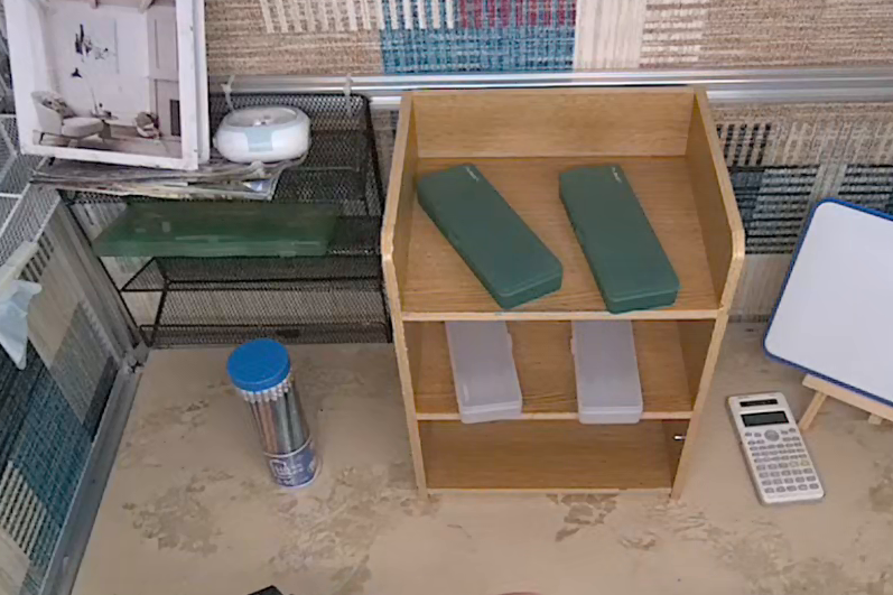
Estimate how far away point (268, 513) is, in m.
1.052
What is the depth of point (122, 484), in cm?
108.9
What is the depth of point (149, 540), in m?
1.023
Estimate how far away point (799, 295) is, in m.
1.035
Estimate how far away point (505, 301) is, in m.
0.805
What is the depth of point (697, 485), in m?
1.053
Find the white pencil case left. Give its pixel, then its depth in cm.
(485, 373), 93.3 cm
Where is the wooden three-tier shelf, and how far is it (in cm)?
(546, 267), 81.8 cm
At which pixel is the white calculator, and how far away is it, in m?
(775, 452), 1.076 m
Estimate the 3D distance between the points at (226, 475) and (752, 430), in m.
0.677
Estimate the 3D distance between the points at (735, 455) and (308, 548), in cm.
54.8
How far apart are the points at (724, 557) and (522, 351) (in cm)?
34.1
